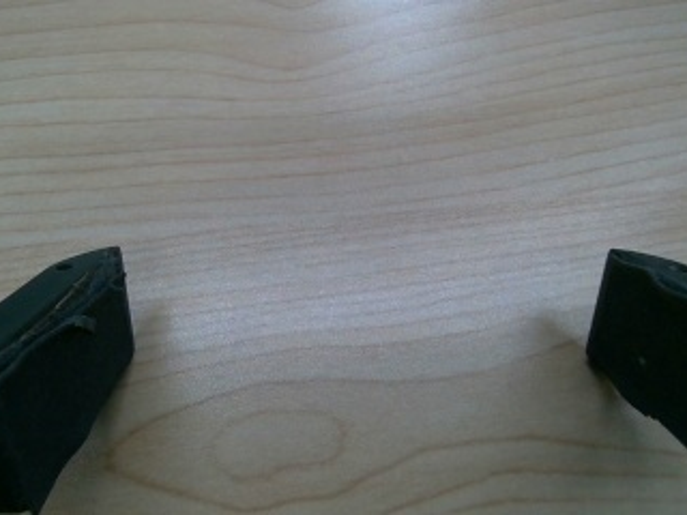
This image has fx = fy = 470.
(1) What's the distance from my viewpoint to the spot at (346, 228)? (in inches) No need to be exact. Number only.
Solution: 4
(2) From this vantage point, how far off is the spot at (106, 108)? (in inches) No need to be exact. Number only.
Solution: 5
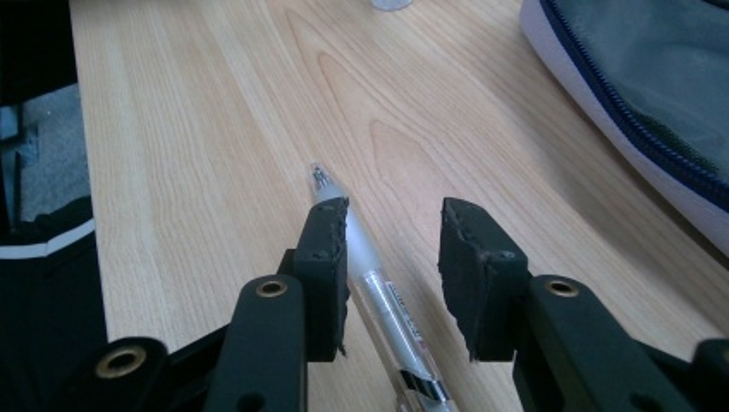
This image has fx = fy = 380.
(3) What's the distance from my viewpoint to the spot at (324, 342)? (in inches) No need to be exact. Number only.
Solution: 3
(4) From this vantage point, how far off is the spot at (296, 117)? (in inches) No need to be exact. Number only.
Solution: 7
